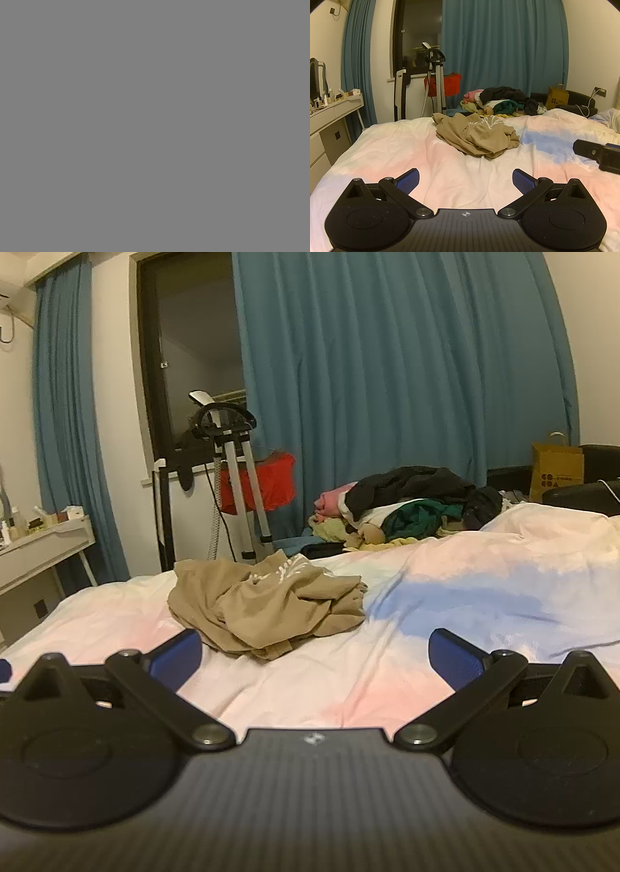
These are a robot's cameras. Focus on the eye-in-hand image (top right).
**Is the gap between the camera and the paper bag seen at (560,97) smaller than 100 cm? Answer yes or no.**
no

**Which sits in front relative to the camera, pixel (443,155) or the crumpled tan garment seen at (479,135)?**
pixel (443,155)

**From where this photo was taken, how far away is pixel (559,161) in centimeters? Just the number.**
40.2

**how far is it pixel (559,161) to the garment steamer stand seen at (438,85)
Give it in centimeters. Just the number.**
96.7

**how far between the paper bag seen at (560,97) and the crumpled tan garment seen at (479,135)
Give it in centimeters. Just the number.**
155.1

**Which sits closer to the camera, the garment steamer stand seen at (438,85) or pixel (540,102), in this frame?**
garment steamer stand seen at (438,85)

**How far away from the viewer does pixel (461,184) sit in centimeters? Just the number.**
29.4

